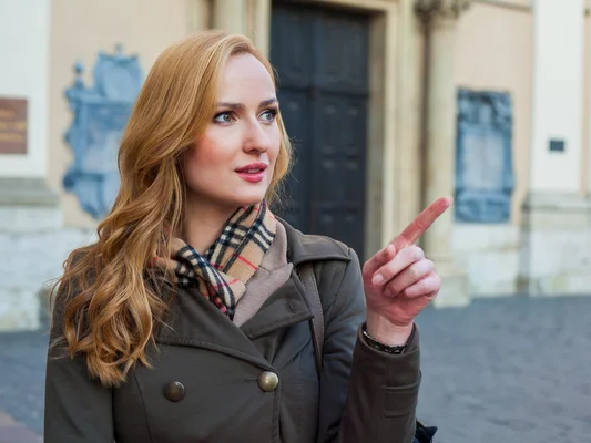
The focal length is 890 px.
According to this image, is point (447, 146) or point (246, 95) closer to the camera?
point (246, 95)

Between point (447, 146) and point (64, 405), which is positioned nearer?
point (64, 405)

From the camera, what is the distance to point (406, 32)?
11.0 meters

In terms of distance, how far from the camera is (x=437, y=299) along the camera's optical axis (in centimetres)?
1072

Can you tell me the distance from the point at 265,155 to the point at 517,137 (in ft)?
34.5

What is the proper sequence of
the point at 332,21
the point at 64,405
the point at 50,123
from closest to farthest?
1. the point at 64,405
2. the point at 50,123
3. the point at 332,21

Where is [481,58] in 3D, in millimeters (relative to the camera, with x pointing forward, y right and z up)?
(11640, 2423, 2127)

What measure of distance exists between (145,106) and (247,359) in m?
0.61

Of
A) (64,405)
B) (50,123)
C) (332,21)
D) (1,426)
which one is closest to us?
(64,405)

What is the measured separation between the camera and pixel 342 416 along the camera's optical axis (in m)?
1.79

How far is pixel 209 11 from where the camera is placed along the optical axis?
9.56 metres

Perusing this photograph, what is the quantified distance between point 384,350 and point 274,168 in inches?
26.2

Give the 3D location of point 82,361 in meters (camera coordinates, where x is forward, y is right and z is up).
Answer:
(1.85, -0.44, -0.29)

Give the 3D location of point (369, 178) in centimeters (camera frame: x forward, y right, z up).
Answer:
(1124, 93, 54)

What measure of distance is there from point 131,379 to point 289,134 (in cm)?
877

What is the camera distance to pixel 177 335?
1.84 m

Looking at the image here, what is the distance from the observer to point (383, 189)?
11011 mm

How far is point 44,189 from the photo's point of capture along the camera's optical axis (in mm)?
8329

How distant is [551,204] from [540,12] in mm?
2581

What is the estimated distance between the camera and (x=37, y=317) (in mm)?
8227

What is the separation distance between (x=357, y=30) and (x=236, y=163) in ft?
31.1

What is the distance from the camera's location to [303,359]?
1.85 metres

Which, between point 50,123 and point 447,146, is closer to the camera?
point 50,123
